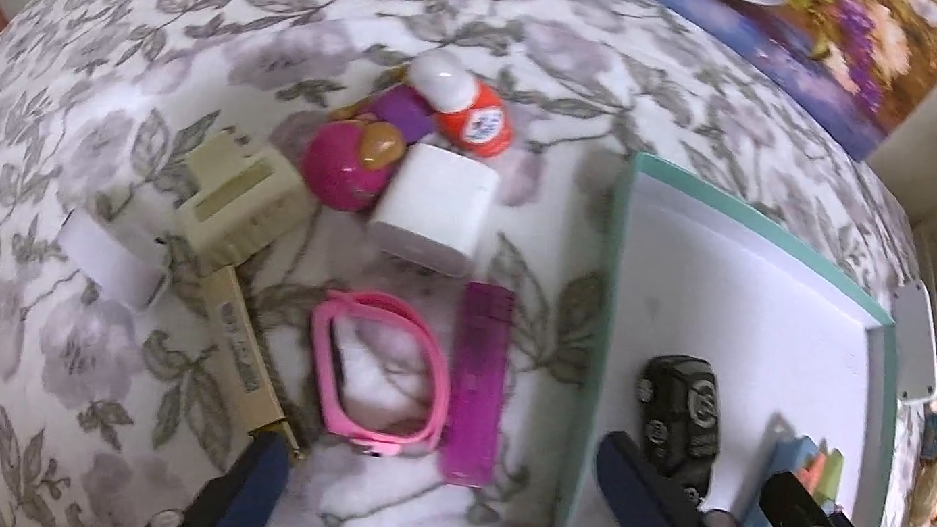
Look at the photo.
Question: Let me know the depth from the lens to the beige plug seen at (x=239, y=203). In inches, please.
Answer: Around 5.6 in.

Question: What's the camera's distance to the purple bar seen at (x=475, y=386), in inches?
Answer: I'd say 6.2 in.

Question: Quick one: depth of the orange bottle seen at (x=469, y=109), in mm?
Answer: Roughly 145 mm.

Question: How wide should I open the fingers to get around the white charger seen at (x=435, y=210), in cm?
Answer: 4.1 cm wide.

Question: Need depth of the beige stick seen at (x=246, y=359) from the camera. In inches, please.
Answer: Maybe 5.5 in.

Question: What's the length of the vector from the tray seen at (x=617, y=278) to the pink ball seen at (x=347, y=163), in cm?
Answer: I get 11.3 cm.

